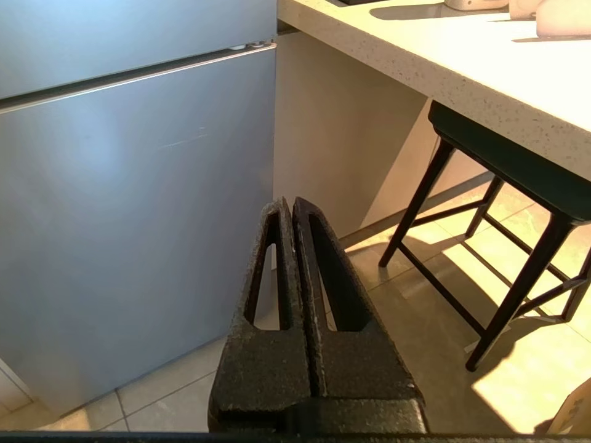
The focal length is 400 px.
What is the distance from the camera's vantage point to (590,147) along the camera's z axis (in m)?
0.372

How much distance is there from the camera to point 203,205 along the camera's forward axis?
78.0cm

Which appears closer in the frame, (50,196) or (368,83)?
(50,196)

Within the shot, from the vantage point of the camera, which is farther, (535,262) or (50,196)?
(535,262)

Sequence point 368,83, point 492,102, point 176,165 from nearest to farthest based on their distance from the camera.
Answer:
1. point 492,102
2. point 176,165
3. point 368,83

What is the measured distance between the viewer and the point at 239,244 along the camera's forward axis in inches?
36.02

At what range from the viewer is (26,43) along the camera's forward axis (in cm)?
45.3

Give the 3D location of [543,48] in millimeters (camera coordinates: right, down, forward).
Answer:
(299, -210, 511)

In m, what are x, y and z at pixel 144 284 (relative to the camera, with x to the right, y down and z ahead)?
(-0.319, 0.133, 0.817)

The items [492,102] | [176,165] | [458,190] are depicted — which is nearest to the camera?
[492,102]

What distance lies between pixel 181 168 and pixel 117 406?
0.709 m

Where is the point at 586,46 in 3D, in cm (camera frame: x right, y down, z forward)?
(35.4, -21.4, 52.1)

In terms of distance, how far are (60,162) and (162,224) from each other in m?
0.226

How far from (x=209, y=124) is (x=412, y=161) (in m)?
0.804

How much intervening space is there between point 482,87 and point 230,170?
0.460m

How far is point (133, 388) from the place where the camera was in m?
1.039

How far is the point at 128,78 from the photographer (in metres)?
0.558

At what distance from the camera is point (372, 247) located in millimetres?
1453

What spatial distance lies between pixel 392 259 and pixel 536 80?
101.9 centimetres

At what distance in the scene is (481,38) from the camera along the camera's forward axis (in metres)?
0.534

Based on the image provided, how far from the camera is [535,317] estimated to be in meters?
1.288

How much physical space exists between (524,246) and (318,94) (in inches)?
36.10

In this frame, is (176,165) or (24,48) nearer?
(24,48)
